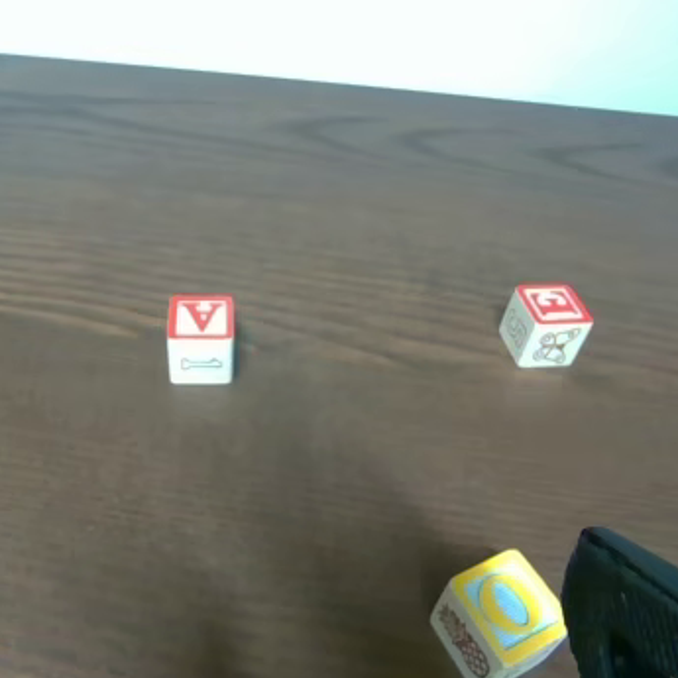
With x increasing to the right across the image, is the x-coordinate of the block at (496, 618) less than that of the cube at (199, 331)?
No
If a reach ended at the block at (496, 618) instead of the cube at (199, 331), which way must the arm go to fix it, right or left?
Left
